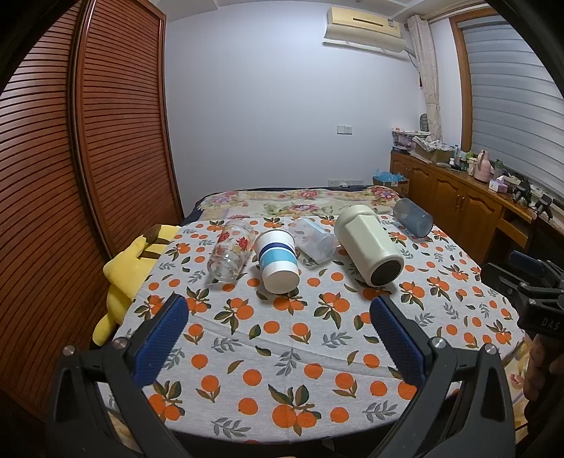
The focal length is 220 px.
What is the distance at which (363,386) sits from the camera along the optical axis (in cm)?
18.2

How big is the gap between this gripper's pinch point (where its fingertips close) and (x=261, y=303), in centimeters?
18.8

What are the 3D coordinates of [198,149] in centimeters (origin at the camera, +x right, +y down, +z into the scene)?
(-86.1, -89.7, 204.2)

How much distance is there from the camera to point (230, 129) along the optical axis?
197.6 cm

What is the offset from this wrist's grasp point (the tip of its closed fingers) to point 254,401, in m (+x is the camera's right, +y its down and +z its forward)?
(-0.026, 0.139, 0.044)

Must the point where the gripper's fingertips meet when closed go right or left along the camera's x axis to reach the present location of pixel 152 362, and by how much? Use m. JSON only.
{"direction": "left", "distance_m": 0.051}

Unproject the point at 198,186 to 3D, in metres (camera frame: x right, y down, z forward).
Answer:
(-0.901, -0.528, 2.251)

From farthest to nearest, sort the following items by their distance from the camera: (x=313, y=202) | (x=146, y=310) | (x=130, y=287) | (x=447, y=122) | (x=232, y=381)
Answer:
(x=447, y=122)
(x=313, y=202)
(x=130, y=287)
(x=146, y=310)
(x=232, y=381)

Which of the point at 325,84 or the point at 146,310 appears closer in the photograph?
the point at 146,310

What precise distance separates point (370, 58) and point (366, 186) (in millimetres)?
1563

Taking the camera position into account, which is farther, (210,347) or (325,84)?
(325,84)

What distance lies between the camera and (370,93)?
1829 mm

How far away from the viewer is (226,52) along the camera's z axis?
1539 millimetres

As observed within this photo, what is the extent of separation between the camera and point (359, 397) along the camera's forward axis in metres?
0.171

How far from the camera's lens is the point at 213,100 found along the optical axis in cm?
180.4

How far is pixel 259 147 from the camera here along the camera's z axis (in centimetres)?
209.9

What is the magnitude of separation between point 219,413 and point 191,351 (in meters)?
0.091

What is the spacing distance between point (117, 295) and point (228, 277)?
0.389 metres

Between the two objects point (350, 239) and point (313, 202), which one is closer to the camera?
point (350, 239)

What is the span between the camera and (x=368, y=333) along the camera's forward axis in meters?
0.246

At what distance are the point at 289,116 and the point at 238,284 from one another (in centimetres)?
206.2

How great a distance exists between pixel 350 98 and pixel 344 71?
0.318 meters

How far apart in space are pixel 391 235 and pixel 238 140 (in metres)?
1.972

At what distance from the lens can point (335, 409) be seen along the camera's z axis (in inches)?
6.36

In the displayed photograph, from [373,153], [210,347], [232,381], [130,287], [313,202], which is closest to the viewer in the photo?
[232,381]

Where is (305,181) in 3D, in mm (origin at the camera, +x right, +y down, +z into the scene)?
(273, -575, 2318)

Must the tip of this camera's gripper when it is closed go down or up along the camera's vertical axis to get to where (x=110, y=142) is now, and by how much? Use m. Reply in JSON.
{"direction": "up", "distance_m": 0.404}
